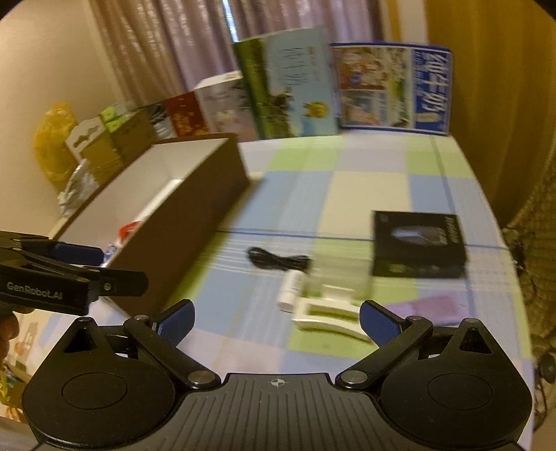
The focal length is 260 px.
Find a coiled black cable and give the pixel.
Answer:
[278,261]

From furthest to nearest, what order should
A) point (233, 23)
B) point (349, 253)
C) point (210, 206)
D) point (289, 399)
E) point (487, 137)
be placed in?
point (233, 23)
point (487, 137)
point (210, 206)
point (349, 253)
point (289, 399)

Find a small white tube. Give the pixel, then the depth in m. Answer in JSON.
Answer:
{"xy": [291, 290], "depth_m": 0.300}

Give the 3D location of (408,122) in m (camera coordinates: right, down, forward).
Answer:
(0.310, -0.281, 0.520)

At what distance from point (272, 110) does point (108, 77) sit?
180.3 cm

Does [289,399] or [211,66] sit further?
[211,66]

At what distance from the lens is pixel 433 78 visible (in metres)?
0.413

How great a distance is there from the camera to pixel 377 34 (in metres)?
0.963

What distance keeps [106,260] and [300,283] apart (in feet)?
1.164

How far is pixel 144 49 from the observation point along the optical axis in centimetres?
123.5

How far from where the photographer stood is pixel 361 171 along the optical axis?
46.8 centimetres

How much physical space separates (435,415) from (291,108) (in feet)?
2.038

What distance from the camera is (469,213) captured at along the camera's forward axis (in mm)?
342

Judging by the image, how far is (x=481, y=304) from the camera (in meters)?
0.245

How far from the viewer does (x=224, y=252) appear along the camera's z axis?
15.80 inches

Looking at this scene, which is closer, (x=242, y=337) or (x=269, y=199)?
(x=242, y=337)

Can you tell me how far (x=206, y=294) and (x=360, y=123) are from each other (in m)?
0.522

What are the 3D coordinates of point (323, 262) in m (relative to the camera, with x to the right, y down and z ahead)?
(0.060, 0.031, 0.346)

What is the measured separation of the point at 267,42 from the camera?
433 mm
